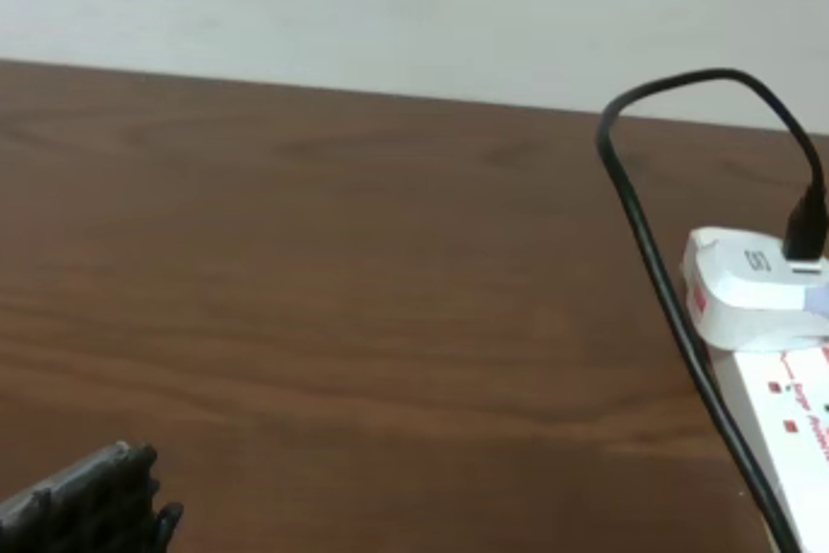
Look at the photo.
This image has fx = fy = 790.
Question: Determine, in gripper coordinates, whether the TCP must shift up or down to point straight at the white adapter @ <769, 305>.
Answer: down

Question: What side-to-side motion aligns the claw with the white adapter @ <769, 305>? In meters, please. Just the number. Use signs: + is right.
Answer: 0.105

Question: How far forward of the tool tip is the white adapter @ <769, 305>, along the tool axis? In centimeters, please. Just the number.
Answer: 22.6

